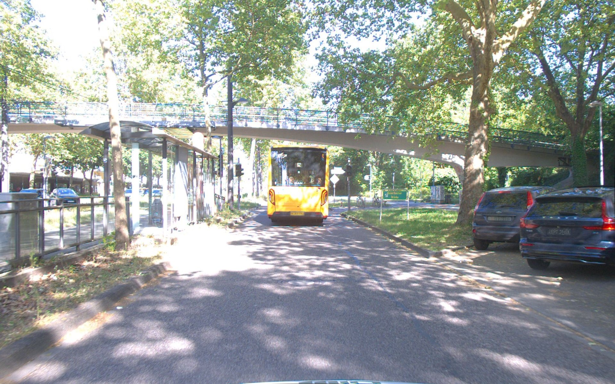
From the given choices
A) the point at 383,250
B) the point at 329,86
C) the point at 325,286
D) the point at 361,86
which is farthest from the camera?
the point at 361,86

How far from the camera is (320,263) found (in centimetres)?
1075

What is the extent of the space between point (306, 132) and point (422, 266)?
86.6 feet

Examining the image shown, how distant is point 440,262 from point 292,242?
199 inches

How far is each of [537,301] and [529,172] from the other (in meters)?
38.2

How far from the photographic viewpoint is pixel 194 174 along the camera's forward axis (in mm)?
16722

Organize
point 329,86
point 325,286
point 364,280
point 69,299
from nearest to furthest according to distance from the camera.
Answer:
point 69,299 → point 325,286 → point 364,280 → point 329,86

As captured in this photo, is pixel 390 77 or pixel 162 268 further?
pixel 390 77

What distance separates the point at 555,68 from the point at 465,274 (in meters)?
31.6

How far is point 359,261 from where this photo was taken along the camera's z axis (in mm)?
10986

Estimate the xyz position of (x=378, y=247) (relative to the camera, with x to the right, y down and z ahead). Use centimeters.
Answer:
(174, 147, 1371)

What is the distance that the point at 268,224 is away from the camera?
2162cm

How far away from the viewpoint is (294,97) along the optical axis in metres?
45.8

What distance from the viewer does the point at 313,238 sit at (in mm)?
15821

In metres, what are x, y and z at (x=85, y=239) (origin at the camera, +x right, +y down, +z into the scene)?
(-4.32, 0.92, 9.85)

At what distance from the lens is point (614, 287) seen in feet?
25.3

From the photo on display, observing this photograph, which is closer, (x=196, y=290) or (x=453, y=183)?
(x=196, y=290)

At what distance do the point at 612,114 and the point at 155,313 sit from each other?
37.5 m

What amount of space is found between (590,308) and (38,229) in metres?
8.06

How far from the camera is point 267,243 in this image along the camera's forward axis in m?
14.4

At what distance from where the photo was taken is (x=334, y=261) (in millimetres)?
10935

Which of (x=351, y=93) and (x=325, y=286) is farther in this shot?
(x=351, y=93)

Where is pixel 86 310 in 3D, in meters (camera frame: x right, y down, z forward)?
(-2.57, 1.32, 5.90)
